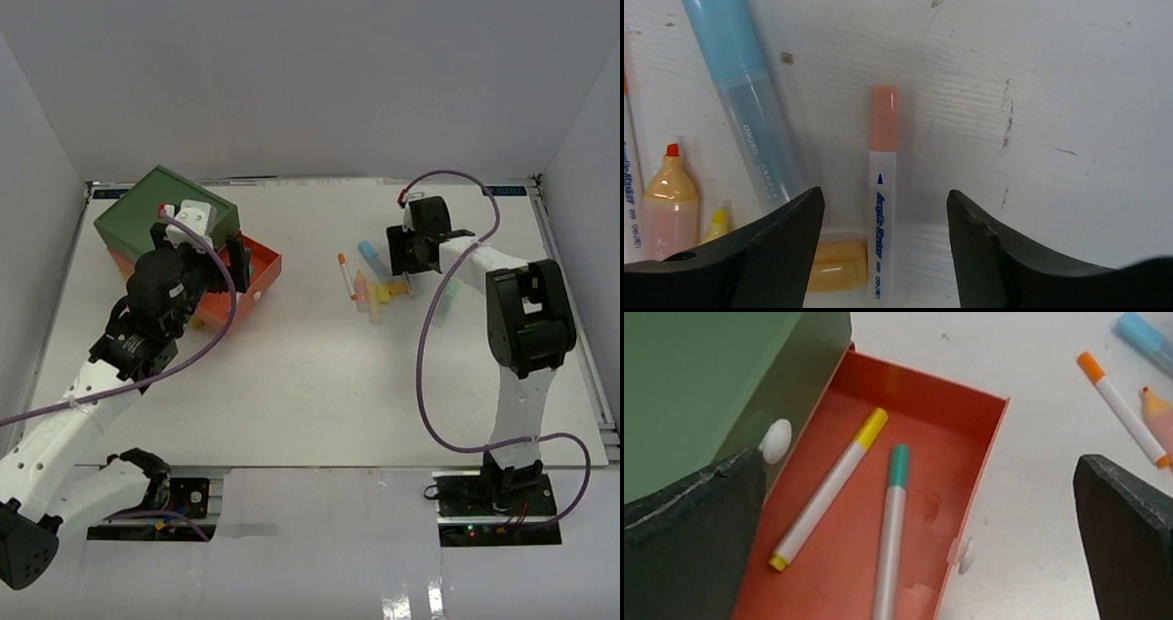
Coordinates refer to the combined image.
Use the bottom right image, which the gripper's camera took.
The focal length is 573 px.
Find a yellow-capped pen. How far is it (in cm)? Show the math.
Location: (829, 489)
Opposite edges: (775, 568), (883, 409)
Apparent size = sqrt((883 - 775)**2 + (568 - 409)**2) = 192 px
True size ~ 12.1 cm
Distance = focal length * true size / apparent size = 573 * 12.1 / 192 = 36.1 cm
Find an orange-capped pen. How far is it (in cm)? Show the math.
Location: (1120, 407)
Opposite edges: (1081, 355), (1165, 466)
Apparent size = sqrt((1165 - 1081)**2 + (466 - 355)**2) = 139 px
True size ~ 12.2 cm
Distance = focal length * true size / apparent size = 573 * 12.2 / 139 = 50.3 cm
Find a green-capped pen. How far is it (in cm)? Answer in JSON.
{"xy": [889, 546], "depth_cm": 34.3}
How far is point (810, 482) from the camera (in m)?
0.37
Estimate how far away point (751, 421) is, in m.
0.24
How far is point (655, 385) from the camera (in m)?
0.24
